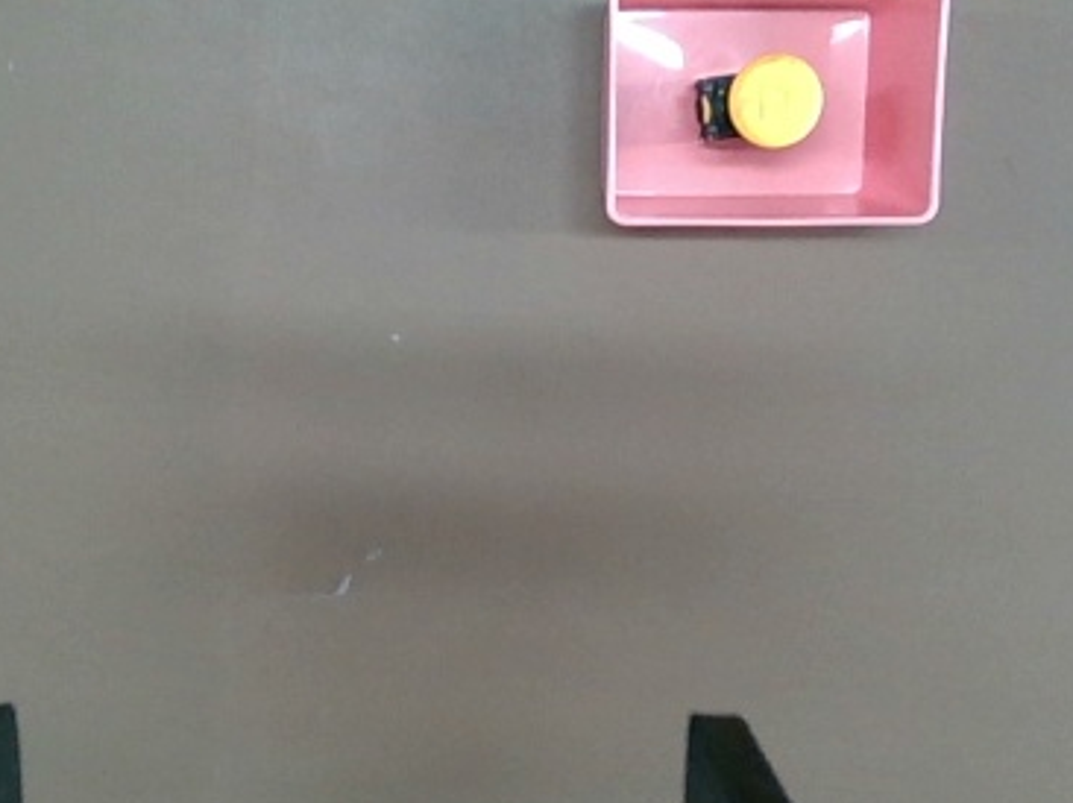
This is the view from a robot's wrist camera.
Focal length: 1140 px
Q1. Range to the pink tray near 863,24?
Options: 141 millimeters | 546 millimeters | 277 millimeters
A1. 546 millimeters

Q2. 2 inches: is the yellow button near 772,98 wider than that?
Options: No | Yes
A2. No

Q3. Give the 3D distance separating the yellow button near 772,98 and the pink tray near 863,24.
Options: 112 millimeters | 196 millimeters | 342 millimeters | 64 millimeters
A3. 112 millimeters

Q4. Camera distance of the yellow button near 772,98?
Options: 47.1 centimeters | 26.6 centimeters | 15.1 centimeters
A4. 47.1 centimeters

